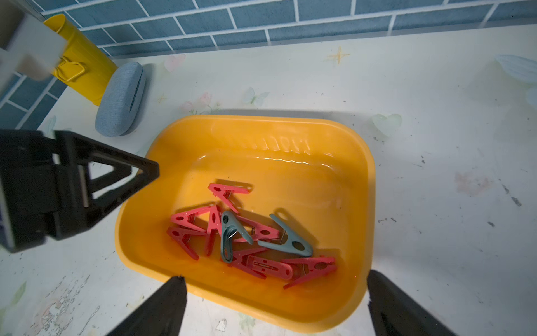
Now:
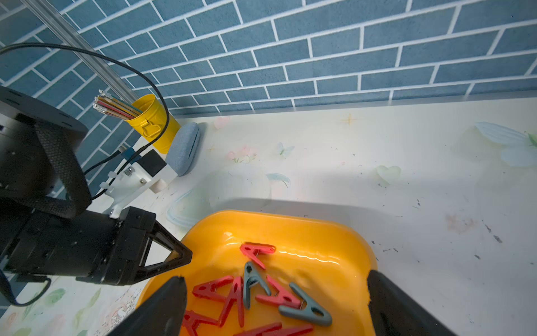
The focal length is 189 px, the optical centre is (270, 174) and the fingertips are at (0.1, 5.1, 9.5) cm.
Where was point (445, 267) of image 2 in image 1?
[452, 238]
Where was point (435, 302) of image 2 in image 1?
[440, 280]
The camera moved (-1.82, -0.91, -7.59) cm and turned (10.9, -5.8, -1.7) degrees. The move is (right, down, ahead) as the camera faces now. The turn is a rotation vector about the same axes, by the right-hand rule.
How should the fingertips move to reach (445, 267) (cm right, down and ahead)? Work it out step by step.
In image 1: (452, 238)
Lens distortion: small
With the camera's turn undone = (452, 238) rotated by (-10.9, 5.8, 1.7) degrees = (512, 300)
Disparity in x = 512 − 445 = 67 px
Pixels from centre = 512 − 270 = 242 px
Depth = (focal length × move right − pixels from centre × move ahead) ÷ disparity = (189 × (-1.82) − 242 × (-7.59)) ÷ 67 = (-343.98 − (-1836.78)) ÷ 67 = 1492.8 ÷ 67 = 22.3 cm
Right of the camera ≈ 20.7 cm
Down from the camera ≈ 10.3 cm
From the fingertips = (right, down, depth) − fingertips = (20.7, 10.3, 22.3) − (0.1, 5.1, 9.5) = (20.6, 5.2, 12.8) cm
Between the fingers? no
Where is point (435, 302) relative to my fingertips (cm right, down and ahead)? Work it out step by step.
In image 1: (440, 280)
Lens distortion: small
With the camera's turn undone = (440, 280) rotated by (-10.9, 5.8, 1.7) degrees = (505, 358)
Disparity in x = 505 − 435 = 70 px
Pixels from centre = 505 − 270 = 235 px
Depth = (focal length × move right − pixels from centre × move ahead) ÷ disparity = (189 × (-1.82) − 235 × (-7.59)) ÷ 70 = (-343.98 − (-1783.65)) ÷ 70 = 1439.67 ÷ 70 = 20.6 cm
Right of the camera ≈ 18.1 cm
Down from the camera ≈ 13.1 cm
From the fingertips = (right, down, depth) − fingertips = (18.1, 13.1, 20.6) − (0.1, 5.1, 9.5) = (18.0, 8.0, 11.1) cm
Between the fingers? no
